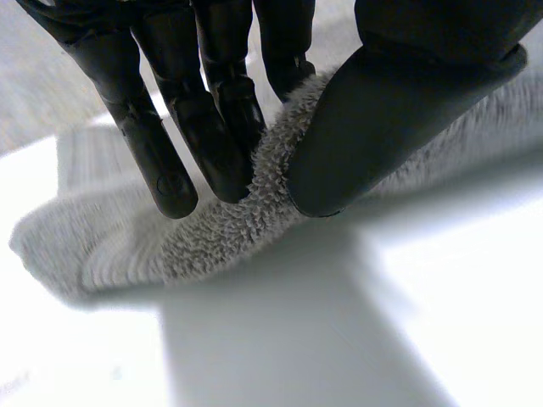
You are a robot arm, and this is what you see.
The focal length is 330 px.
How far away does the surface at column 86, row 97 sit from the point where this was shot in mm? 600 mm
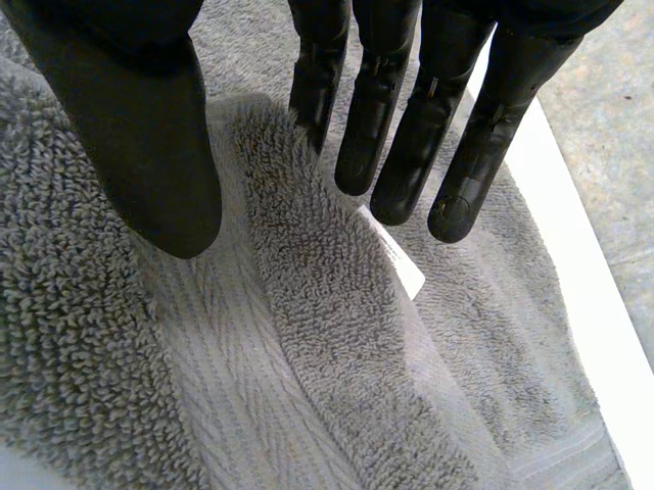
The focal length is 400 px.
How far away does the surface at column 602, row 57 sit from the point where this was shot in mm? 585 mm
